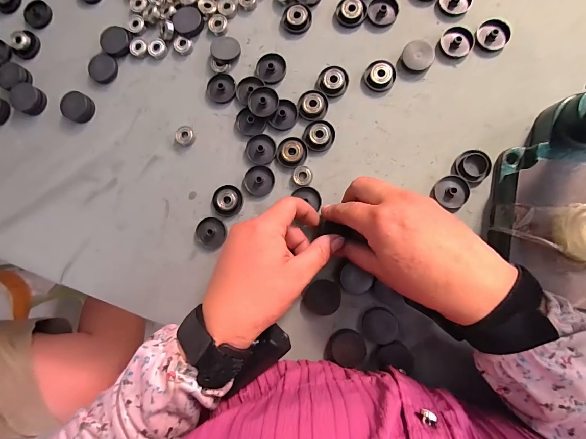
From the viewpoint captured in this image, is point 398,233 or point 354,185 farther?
point 354,185

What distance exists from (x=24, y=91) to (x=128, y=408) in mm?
367

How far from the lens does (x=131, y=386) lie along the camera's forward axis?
0.732 ft

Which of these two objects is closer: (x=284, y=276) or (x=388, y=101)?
(x=284, y=276)

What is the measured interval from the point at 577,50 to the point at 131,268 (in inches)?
20.57

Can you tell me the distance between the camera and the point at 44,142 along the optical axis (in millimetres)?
361

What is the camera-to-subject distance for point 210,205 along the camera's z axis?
33.2 centimetres

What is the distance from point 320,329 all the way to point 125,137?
1.008 ft

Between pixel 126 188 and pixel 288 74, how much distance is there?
0.225 meters

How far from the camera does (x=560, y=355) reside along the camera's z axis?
191 millimetres

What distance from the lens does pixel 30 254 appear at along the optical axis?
34.8 cm

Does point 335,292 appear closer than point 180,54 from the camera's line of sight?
Yes

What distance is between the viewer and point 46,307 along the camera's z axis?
95.4 cm

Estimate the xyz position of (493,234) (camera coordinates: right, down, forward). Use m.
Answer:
(0.197, 0.015, 0.297)

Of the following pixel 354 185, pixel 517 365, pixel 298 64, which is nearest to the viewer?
pixel 517 365

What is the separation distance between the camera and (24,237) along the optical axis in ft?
1.154

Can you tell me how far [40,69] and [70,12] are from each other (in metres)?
0.078

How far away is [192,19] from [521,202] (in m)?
0.392

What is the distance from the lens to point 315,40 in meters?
0.337

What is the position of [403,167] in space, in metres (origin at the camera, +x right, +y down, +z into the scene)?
(0.115, -0.055, 0.316)

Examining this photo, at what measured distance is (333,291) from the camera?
30.2 centimetres

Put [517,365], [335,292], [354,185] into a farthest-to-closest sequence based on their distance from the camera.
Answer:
[335,292] → [354,185] → [517,365]

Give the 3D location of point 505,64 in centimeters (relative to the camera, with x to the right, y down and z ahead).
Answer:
(22.2, -16.2, 31.5)
